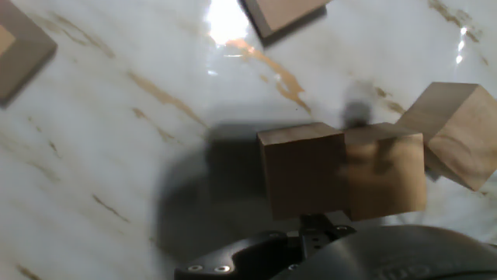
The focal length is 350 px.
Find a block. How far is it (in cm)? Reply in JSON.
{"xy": [303, 150], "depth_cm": 25.0}
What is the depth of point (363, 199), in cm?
26.3
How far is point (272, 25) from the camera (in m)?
0.23
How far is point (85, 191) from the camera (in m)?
0.30
